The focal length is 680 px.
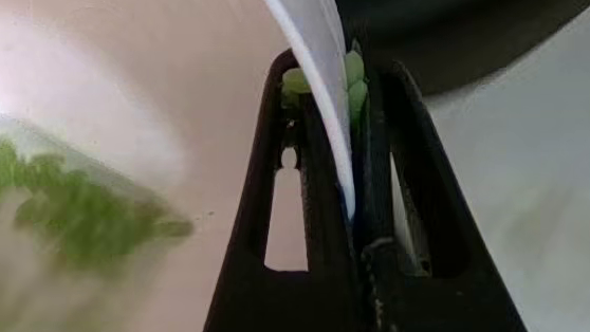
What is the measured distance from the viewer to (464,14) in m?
0.177

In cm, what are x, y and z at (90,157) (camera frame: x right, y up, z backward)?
(-5.9, 0.3, -19.3)

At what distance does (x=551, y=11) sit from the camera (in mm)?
164

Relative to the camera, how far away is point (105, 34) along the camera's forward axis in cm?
17.4

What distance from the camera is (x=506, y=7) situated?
0.169m

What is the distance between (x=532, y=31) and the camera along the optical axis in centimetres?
17.3

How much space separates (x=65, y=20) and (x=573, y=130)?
13.26 inches

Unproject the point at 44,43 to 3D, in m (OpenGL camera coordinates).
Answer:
(-0.068, 0.033, -0.179)

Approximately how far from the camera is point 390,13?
188 mm

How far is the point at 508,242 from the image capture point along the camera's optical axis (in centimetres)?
47.2

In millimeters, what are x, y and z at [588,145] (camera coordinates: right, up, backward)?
(182, 13, -428)

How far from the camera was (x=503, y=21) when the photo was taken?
0.173 meters

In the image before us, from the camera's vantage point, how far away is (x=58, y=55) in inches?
7.12
